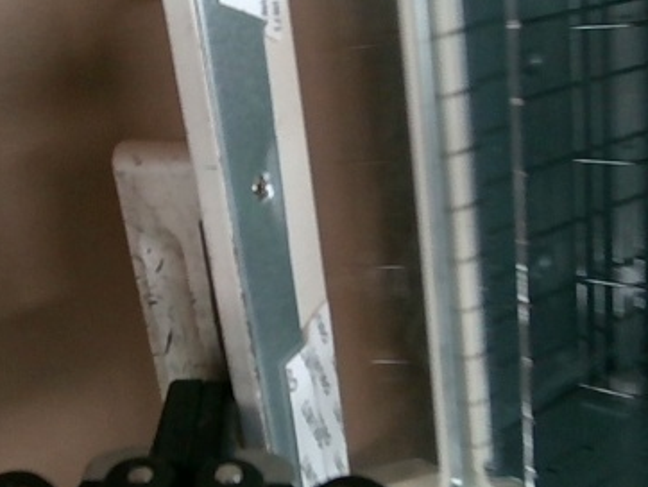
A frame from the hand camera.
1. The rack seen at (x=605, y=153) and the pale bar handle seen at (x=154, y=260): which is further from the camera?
rack
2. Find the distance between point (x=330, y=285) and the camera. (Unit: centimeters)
31.4
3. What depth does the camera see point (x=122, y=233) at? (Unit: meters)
0.255
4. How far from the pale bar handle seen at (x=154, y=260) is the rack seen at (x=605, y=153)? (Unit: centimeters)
25.8
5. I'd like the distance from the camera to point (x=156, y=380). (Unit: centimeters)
28.1
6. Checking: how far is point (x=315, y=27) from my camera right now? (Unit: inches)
10.9
